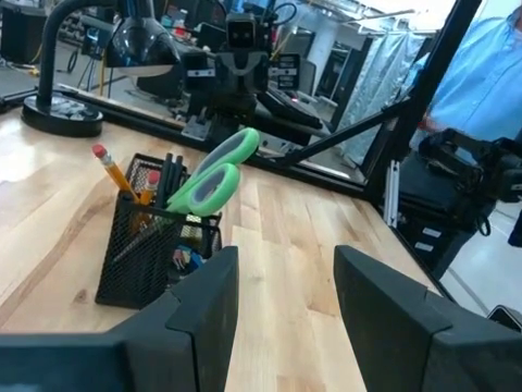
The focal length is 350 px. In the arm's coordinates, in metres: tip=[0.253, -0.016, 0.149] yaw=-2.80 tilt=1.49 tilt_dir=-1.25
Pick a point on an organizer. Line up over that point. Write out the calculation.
Organizer: pixel (135, 243)
Spot straight below the gripper: below the image
Gap right in the image ≈ -0.068 m
Gap up in the image ≈ 0.122 m
Image right, in the arm's axes = (cos(yaw), sin(yaw)) = (cos(-2.80), sin(-2.80)) = (-0.942, -0.335)
Image up, in the arm's axes = (-sin(yaw), cos(yaw)) = (0.335, -0.942)
Move = gap right * image right + gap up * image up = -0.068 * (-0.942, -0.335) + 0.122 * (0.335, -0.942) = (0.105, -0.092) m
Target = tip + move = (0.253, -0.016) + (0.105, -0.092) = (0.358, -0.108) m
Length of the move = sqrt(0.105^2 + (-0.092)^2) = 0.140 m
Lined up already (within 0.02 m)? 0.140 >= 0.02, so no
